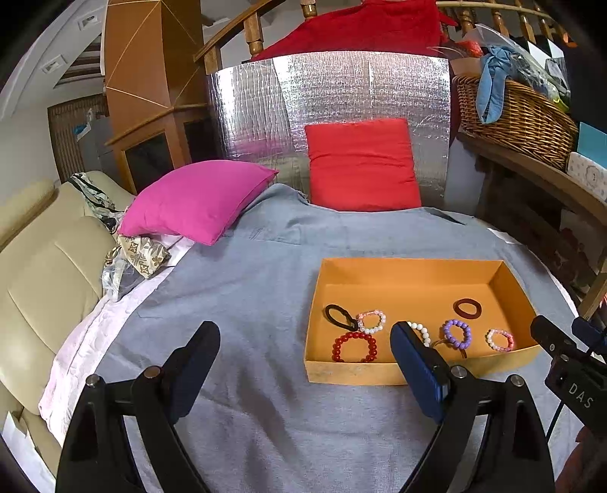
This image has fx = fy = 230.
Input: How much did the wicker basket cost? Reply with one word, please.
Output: Unknown
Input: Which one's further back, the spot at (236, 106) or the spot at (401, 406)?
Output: spot at (236, 106)
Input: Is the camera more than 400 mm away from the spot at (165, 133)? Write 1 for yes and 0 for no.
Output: 1
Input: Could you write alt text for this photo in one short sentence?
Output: A robot gripper's view of an open orange box of beaded bracelets on a grey-blue sheet, with bright cushions behind it.
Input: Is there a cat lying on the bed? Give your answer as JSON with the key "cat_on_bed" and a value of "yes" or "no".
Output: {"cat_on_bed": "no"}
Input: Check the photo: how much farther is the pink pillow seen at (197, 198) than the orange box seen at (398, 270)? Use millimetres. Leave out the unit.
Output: 99
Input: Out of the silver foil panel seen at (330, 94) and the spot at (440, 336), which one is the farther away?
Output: silver foil panel seen at (330, 94)
